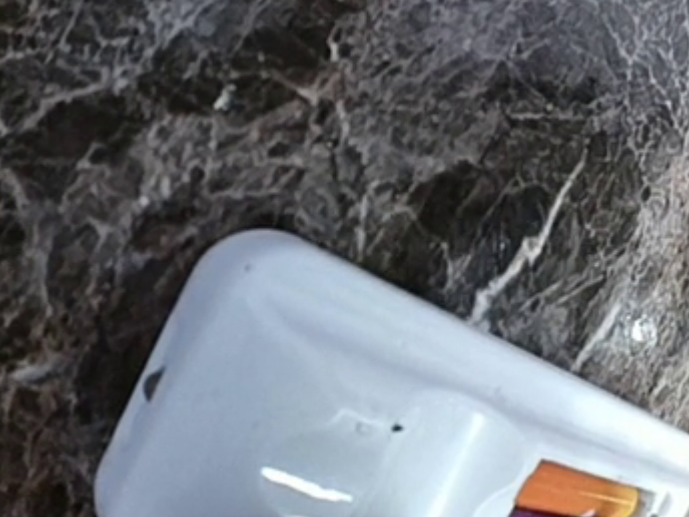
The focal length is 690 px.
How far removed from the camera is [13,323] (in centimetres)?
7.8

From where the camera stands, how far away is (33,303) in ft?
0.259

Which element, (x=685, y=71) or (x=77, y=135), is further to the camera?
(x=685, y=71)

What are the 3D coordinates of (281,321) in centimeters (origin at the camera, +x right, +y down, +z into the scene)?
(-0.7, 0.7, 8.0)

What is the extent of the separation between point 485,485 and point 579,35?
0.259 feet

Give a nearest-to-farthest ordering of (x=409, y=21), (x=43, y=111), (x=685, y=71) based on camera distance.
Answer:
(x=43, y=111) → (x=409, y=21) → (x=685, y=71)

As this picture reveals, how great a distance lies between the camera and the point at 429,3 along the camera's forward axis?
0.098 meters

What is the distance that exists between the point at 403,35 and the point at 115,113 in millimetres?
44

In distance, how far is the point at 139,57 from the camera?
0.079 m

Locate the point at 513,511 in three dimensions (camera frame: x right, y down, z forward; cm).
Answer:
(2.9, 4.2, 10.8)

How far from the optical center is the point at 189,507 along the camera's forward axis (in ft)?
0.263

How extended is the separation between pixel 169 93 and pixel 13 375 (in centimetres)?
4.1

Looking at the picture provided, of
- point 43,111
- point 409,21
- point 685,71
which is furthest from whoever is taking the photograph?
point 685,71

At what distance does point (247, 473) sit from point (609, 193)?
0.293ft

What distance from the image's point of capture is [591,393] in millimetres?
116

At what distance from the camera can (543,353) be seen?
0.130 m

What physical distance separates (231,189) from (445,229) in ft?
0.122

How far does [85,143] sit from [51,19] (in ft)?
0.051

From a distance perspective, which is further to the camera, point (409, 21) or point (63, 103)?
point (409, 21)

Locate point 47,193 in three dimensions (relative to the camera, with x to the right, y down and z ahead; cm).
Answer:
(-3.6, -0.8, 7.7)

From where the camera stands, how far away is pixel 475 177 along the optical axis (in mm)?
110

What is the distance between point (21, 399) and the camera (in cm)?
8.1

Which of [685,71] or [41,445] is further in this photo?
[685,71]
